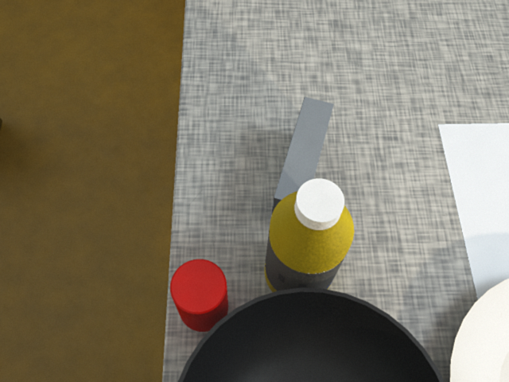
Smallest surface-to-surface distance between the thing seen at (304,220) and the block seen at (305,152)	0.5 cm
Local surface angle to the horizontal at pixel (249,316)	72°
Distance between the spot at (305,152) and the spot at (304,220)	12.2 cm
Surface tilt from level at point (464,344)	20°
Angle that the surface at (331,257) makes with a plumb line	30°
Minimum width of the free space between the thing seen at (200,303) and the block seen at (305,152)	7.2 cm
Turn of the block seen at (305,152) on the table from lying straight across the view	74°
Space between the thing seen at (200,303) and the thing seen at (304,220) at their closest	3.6 cm
